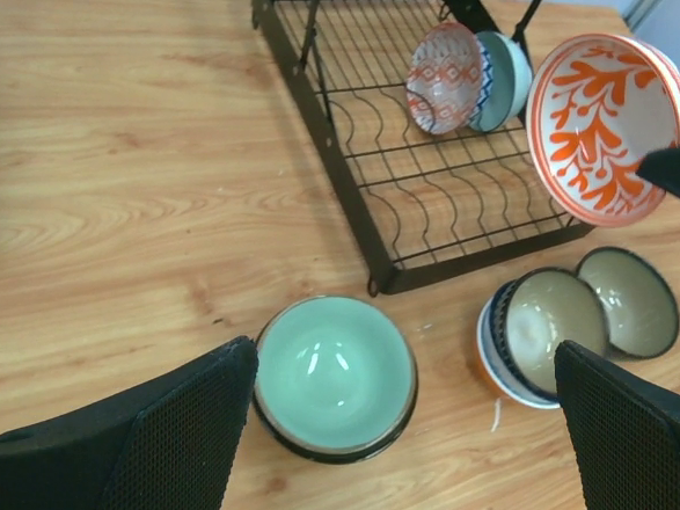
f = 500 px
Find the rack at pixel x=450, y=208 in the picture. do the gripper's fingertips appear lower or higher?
lower
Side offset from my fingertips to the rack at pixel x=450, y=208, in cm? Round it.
4 centimetres to the right
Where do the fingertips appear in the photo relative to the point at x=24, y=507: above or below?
above
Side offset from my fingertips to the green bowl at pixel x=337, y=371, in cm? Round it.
6 centimetres to the left
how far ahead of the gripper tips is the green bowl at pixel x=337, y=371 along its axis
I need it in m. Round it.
0.12 metres
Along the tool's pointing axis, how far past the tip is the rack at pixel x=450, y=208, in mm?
338 millimetres
